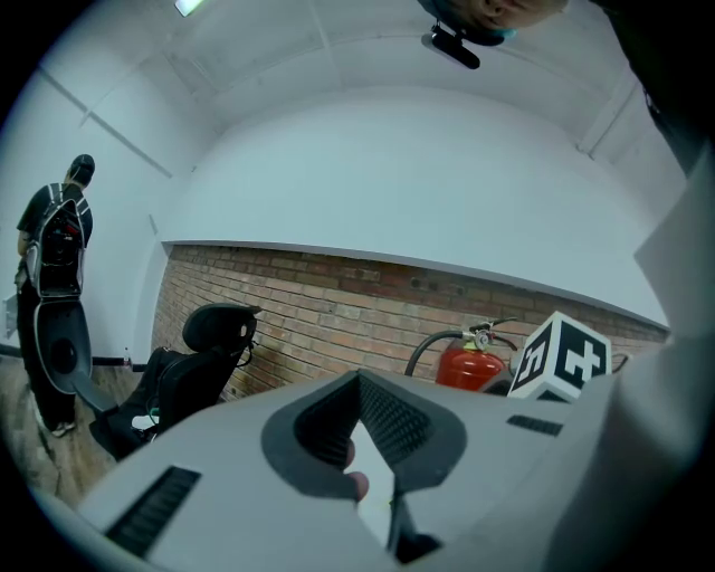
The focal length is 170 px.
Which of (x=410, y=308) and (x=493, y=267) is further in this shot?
(x=410, y=308)

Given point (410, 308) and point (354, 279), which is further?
point (354, 279)

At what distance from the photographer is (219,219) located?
0.861 meters

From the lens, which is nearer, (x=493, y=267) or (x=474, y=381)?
(x=474, y=381)

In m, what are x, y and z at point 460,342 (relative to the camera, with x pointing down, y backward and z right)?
(0.110, -0.293, 0.202)

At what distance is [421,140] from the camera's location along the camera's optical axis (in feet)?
2.163

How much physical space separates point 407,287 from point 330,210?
1.533ft

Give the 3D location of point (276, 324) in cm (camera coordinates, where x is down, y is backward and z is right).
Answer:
(18.8, -77.8, -40.0)

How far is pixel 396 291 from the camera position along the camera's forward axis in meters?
0.709

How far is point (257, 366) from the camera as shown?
0.744 meters

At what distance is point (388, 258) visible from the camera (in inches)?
25.15

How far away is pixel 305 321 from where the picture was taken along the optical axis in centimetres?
75.4

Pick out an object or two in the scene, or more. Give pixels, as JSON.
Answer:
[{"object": "person", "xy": [38, 213]}]

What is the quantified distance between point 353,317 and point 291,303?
32.0 centimetres

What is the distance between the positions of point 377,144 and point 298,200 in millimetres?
495

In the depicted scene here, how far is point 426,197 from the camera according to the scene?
60.5cm

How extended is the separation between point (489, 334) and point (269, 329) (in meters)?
0.868

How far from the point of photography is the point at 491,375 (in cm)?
22.0
